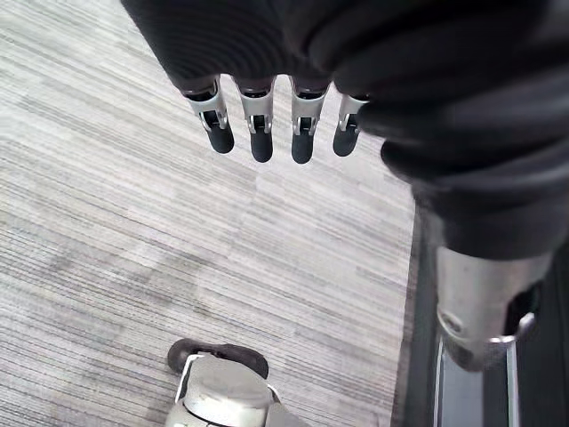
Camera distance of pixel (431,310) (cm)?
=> 57.8 centimeters
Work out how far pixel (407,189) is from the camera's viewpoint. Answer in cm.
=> 78.8 centimeters
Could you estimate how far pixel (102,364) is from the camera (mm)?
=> 448 millimeters
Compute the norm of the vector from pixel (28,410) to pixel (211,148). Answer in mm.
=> 562 millimeters
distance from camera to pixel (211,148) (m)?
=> 0.637 meters
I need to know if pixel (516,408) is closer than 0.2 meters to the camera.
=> no
